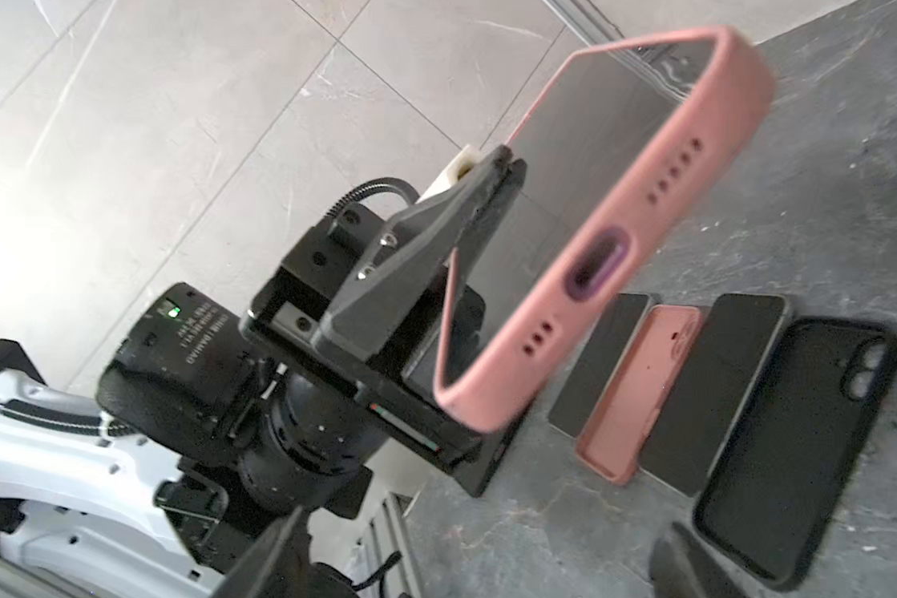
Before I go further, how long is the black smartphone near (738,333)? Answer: About 0.145 m.
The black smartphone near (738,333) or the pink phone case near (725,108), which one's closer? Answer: The pink phone case, I think.
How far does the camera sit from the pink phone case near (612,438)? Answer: Somewhere near 0.452 m.
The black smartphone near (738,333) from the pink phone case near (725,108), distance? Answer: Roughly 0.371 m in a straight line.
